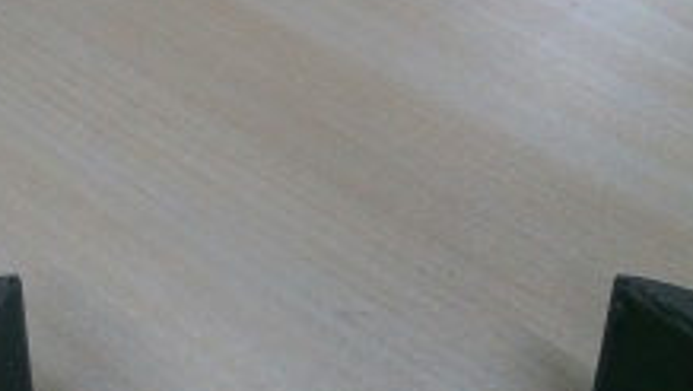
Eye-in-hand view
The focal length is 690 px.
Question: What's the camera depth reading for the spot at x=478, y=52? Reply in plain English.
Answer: Looks like 5.8 inches.

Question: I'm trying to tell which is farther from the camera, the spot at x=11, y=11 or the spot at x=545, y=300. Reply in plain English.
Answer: The spot at x=11, y=11 is farther.

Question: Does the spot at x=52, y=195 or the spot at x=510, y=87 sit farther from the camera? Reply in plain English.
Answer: My answer is the spot at x=510, y=87.

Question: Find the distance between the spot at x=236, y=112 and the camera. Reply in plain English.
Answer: Somewhere near 5.2 inches.

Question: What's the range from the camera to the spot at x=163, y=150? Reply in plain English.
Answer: About 5.0 inches.

